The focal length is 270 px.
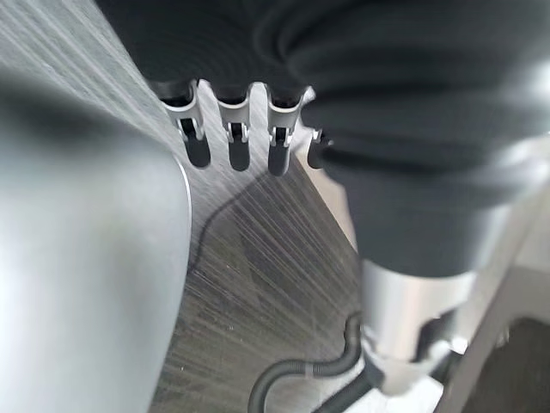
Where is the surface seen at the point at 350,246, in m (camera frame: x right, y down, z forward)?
(0.303, 0.105, 1.141)

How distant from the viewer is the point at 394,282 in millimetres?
61

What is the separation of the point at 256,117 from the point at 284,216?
31.9 cm

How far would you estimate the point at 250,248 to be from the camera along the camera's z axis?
83.1cm

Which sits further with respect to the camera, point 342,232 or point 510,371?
point 342,232

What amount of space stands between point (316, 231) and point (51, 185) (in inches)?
34.88

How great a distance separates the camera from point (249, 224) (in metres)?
0.809

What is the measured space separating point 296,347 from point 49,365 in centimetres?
104.2

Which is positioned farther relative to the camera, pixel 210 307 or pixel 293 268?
pixel 293 268

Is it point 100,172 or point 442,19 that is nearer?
point 442,19

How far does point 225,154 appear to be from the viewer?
0.711 meters

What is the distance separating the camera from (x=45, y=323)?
14.4cm

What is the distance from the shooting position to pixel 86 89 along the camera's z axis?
50.7cm

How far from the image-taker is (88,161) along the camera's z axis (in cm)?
17.6

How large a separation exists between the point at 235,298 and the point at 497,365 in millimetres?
658

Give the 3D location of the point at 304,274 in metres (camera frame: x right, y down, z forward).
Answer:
(0.095, 0.197, 1.009)

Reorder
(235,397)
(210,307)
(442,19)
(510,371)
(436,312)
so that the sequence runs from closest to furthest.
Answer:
(442,19) < (436,312) < (510,371) < (210,307) < (235,397)

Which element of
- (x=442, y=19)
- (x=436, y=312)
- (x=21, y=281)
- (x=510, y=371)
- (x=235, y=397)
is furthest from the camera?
(x=235, y=397)

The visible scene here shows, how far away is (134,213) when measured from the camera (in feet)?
0.638

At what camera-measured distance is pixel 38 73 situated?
462 mm

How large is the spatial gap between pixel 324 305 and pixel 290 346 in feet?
0.708

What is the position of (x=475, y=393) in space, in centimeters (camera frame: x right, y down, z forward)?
(24.8, 21.7, 33.4)

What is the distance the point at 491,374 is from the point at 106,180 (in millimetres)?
470
